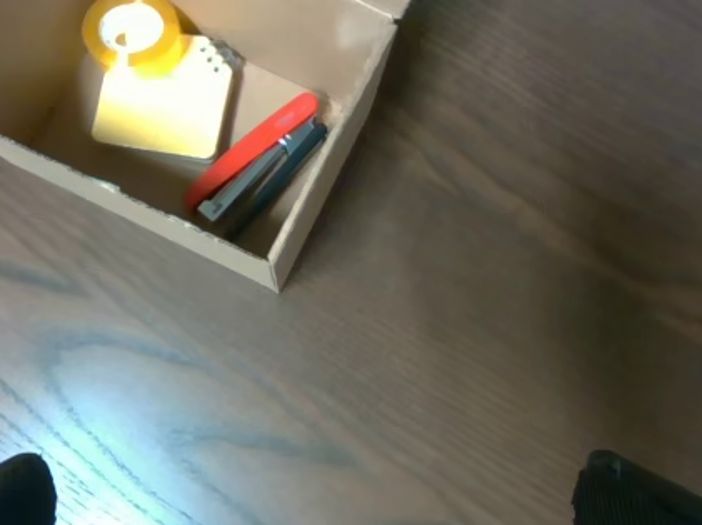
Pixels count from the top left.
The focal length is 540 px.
How far does the hand need to go straight ahead to be even with the yellow tape roll?
Options: 53.0 centimetres | 16.5 centimetres | 94.9 centimetres | 29.6 centimetres
-> 29.6 centimetres
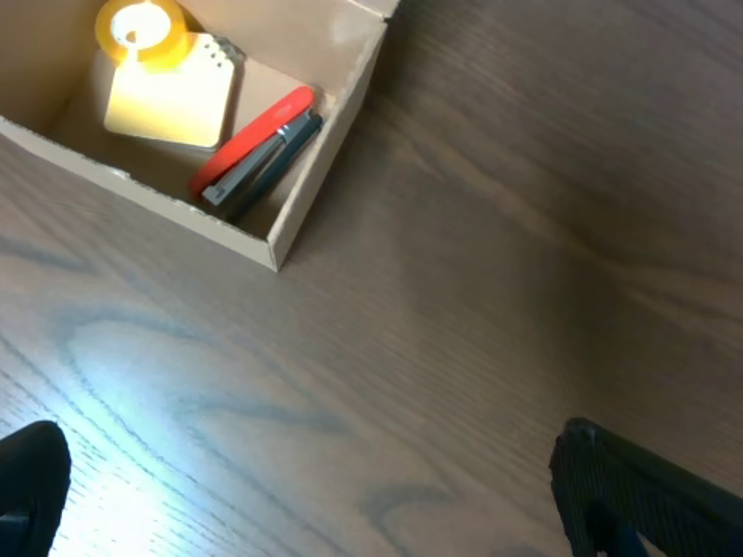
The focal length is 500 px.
How far does the hand need to go straight ahead to be even with the yellow tape roll?
Options: 29.6 centimetres | 306.0 centimetres | 140.5 centimetres | 64.5 centimetres
-> 29.6 centimetres
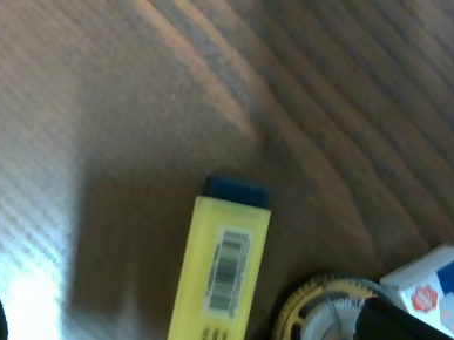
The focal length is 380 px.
How far does the hand need to go straight ahead to be even with the yellow highlighter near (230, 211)?
Options: 14.3 centimetres | 7.3 centimetres | 1.9 centimetres | 3.8 centimetres
-> 3.8 centimetres
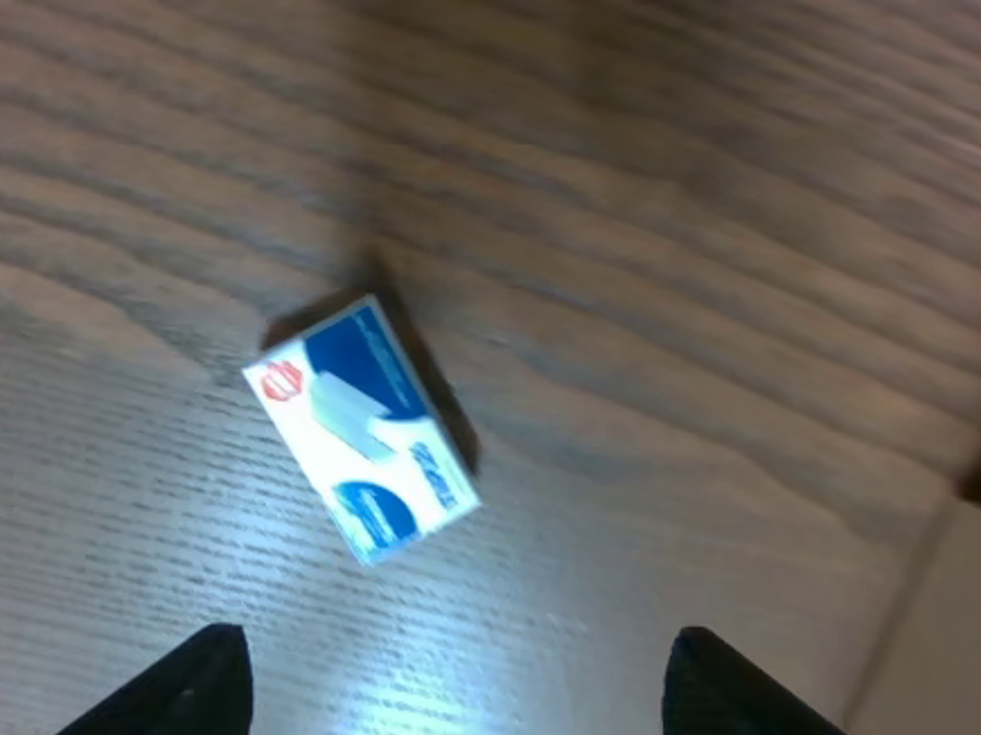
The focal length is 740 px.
How far does the hand need to go straight ahead to be even with the box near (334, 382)?
Options: 37.8 centimetres | 12.2 centimetres | 7.0 centimetres | 21.5 centimetres
-> 7.0 centimetres
